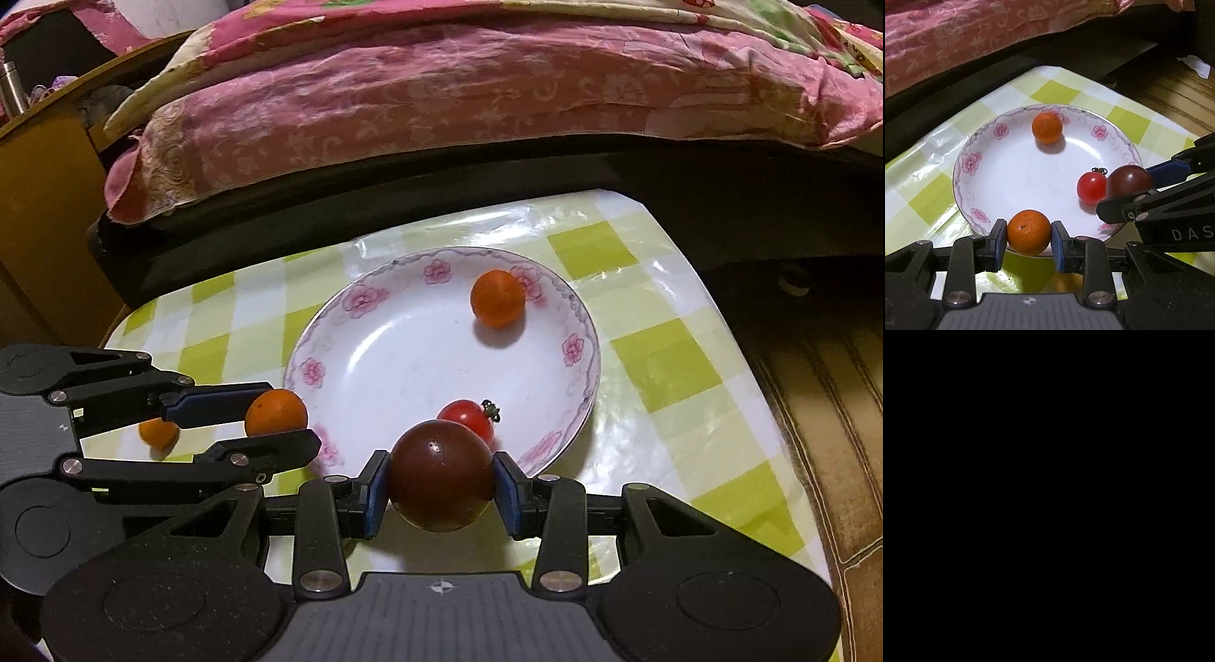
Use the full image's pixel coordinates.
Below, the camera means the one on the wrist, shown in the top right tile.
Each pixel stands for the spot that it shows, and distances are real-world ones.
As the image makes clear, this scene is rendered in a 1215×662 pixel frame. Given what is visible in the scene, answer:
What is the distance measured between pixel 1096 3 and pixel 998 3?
0.817 feet

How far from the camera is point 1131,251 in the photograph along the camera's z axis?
3.60 inches

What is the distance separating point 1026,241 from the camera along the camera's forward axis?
137 millimetres

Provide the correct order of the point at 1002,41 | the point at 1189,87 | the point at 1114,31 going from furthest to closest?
the point at 1189,87 > the point at 1114,31 > the point at 1002,41

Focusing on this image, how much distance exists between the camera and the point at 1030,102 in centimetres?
34.6

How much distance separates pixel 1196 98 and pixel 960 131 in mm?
978

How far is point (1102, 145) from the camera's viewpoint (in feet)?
0.893

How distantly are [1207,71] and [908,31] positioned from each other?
1379 mm

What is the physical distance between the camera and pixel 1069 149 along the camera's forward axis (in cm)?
28.1

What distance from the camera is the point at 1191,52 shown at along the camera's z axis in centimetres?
117.5

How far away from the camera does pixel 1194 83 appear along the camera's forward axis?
0.960 meters

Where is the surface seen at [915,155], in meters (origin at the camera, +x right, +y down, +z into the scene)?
(-0.169, -0.013, 0.271)

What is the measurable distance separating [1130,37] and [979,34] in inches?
19.93

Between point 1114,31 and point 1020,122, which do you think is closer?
point 1020,122

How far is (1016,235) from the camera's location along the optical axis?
0.457ft

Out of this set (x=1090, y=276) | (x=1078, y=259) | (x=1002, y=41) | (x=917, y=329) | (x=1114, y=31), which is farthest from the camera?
(x=1114, y=31)

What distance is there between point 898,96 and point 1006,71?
17.1 cm

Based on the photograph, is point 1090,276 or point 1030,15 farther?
point 1030,15

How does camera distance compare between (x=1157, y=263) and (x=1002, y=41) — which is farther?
(x=1002, y=41)

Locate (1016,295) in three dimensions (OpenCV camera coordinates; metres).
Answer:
(-0.009, 0.037, 0.061)

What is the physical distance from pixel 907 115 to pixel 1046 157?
18.8cm

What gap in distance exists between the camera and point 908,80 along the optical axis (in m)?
0.257

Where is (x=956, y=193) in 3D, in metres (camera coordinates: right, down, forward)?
(-0.086, 0.027, 0.209)
